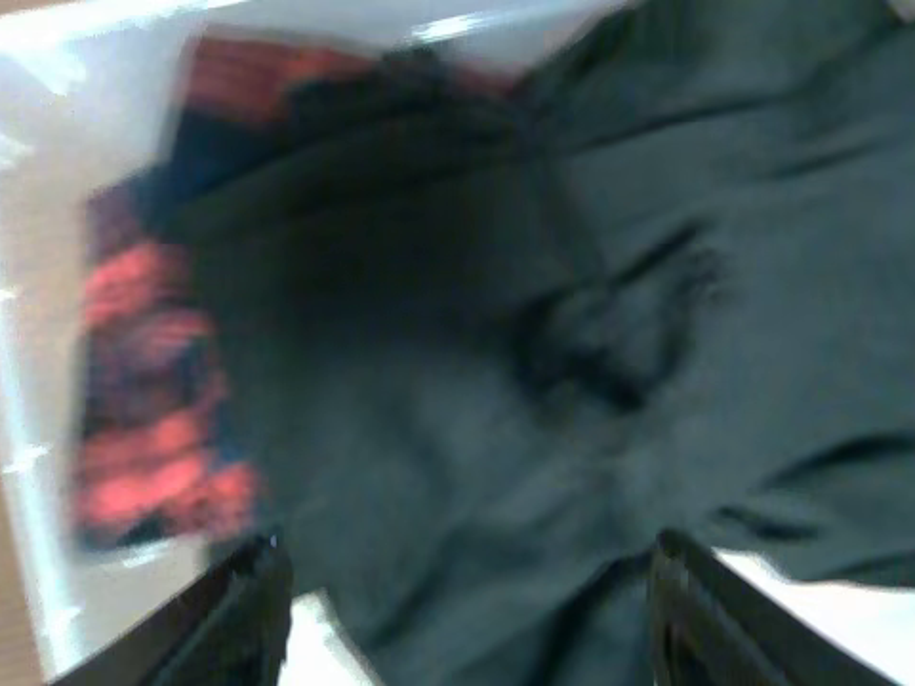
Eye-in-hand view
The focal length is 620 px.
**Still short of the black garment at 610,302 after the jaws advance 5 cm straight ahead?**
yes

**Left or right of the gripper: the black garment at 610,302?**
right

